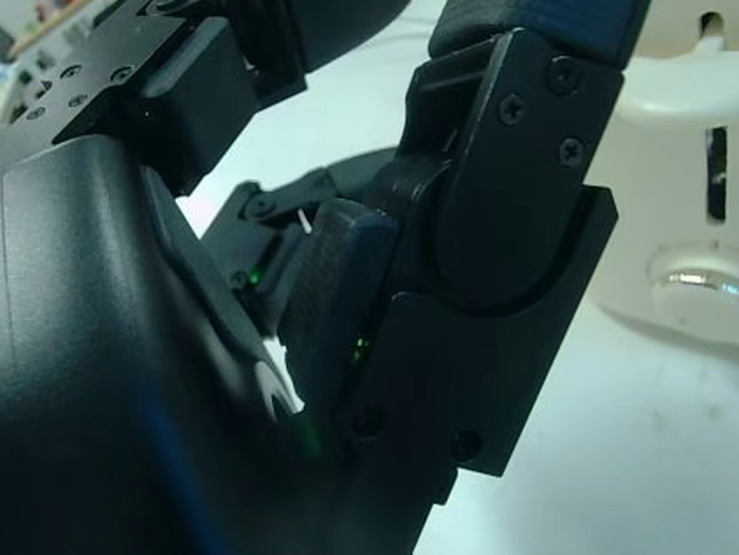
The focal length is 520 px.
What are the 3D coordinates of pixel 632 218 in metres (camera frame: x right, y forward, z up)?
(0.074, 0.157, 0.017)

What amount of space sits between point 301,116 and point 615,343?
33.2 centimetres

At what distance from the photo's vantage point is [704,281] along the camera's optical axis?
0.146 m

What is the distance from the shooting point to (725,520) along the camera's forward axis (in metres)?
0.154

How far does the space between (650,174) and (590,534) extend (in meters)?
0.106

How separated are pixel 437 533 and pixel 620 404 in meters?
0.076

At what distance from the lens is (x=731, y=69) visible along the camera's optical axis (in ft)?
0.355

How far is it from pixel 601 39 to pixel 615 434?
0.146 metres

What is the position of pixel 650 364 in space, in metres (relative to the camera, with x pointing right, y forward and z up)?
(0.096, 0.192, -0.030)

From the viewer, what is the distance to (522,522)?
175mm

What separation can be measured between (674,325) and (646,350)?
0.034 m

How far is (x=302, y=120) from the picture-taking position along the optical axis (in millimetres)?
442

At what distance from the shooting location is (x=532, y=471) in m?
0.184

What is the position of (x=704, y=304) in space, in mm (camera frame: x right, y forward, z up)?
(89, 151, -7)

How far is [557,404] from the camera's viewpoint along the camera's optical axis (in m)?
0.196

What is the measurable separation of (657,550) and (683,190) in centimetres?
9.9

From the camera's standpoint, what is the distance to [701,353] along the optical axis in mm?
187

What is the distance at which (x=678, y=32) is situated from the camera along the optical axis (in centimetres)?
11.1
